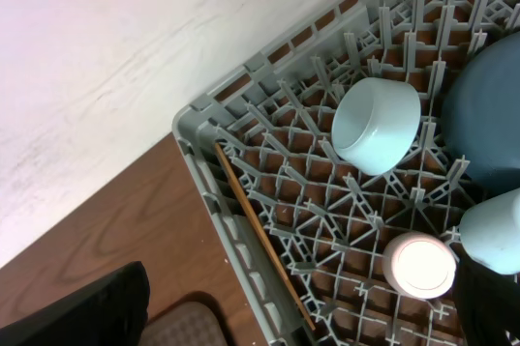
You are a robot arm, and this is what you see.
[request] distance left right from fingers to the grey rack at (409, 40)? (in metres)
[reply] right: 0.138 metres
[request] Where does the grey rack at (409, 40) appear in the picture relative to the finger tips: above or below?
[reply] above
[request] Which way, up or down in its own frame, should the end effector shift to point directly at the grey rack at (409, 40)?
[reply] up
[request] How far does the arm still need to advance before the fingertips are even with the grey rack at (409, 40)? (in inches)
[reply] approximately 13.4 inches
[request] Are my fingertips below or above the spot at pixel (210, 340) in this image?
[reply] above
